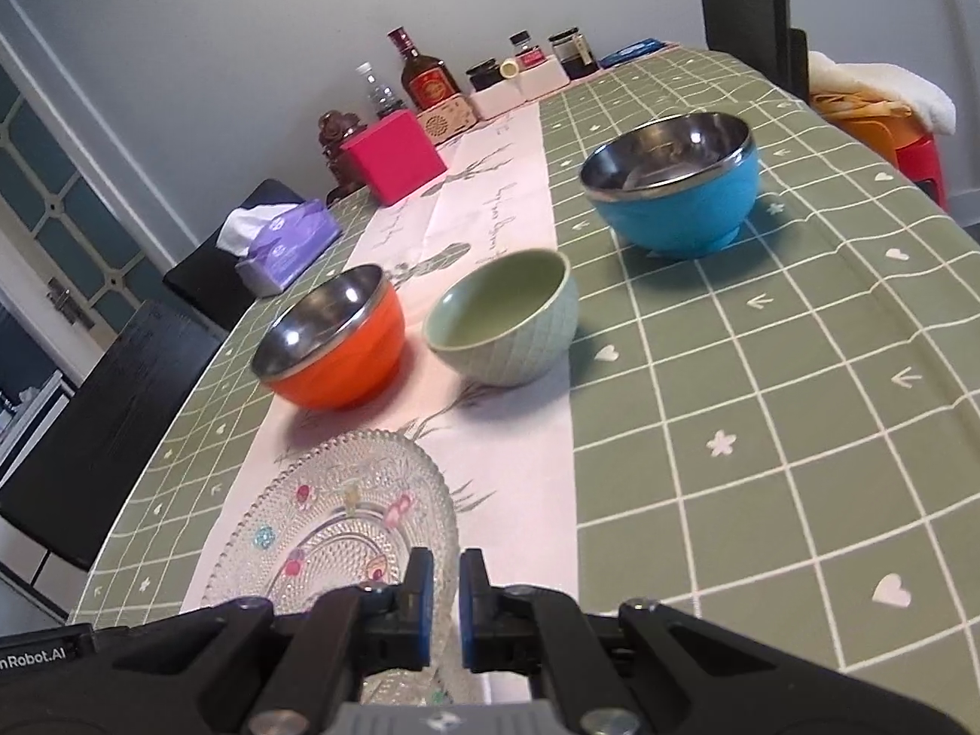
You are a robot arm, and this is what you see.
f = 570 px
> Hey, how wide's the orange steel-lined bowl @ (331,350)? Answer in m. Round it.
Measured across, the orange steel-lined bowl @ (331,350) comes to 0.11 metres.
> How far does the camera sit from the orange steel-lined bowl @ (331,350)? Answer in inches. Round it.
The orange steel-lined bowl @ (331,350) sits 15 inches from the camera.
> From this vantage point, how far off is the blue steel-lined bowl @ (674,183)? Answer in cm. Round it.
In camera coordinates, the blue steel-lined bowl @ (674,183) has a depth of 28 centimetres.
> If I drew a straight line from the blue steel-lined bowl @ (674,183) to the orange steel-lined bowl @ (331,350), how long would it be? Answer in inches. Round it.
The Euclidean distance from the blue steel-lined bowl @ (674,183) to the orange steel-lined bowl @ (331,350) measures 9 inches.
